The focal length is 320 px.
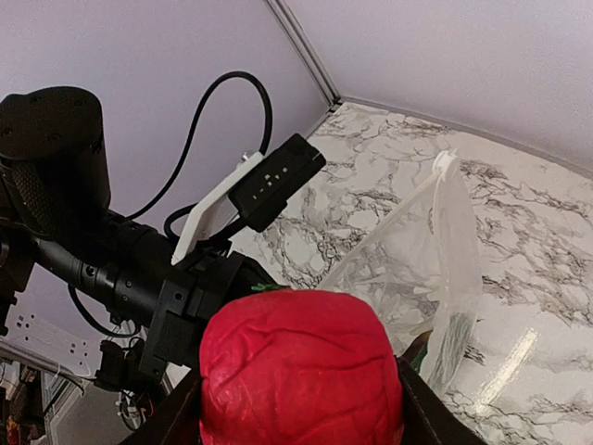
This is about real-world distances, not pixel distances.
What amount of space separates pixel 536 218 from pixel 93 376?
2.389 feet

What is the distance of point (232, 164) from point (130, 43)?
1.154ft

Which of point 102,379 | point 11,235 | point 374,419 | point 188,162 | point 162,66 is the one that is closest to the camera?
point 374,419

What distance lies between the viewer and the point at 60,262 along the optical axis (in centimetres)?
15.8

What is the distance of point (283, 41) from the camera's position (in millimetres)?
669

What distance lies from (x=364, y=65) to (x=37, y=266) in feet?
2.697

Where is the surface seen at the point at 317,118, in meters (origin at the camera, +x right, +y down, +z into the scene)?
(0.073, -0.261, 0.791)

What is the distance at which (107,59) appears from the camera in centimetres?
47.6

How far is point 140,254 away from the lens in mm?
164

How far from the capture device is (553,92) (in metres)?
0.314

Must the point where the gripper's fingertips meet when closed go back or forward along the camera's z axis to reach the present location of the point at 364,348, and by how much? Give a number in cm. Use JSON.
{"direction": "back", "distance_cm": 2.2}

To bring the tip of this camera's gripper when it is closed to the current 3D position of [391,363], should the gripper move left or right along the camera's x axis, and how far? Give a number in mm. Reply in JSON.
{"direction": "right", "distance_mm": 25}

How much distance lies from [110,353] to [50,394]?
1.956 ft

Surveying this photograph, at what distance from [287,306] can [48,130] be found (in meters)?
0.121

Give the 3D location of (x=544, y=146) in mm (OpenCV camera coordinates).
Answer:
(416, -119, 395)

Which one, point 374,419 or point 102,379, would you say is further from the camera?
point 102,379

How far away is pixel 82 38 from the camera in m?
0.430

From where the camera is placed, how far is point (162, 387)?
20.77 inches

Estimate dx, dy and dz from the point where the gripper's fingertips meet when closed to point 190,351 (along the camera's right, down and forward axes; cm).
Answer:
(-4.8, 1.1, 4.6)

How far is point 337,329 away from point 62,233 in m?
0.140

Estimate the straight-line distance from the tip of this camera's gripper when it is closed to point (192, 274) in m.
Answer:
0.071

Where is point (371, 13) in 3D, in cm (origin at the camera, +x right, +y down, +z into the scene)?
(14.5, -36.4, 47.1)

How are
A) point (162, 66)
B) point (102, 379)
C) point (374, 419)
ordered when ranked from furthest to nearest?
point (162, 66) > point (102, 379) > point (374, 419)

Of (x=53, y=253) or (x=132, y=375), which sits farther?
(x=132, y=375)

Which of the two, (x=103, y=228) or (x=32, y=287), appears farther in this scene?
(x=32, y=287)

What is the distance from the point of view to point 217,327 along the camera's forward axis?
77 mm

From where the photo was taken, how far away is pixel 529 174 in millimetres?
392
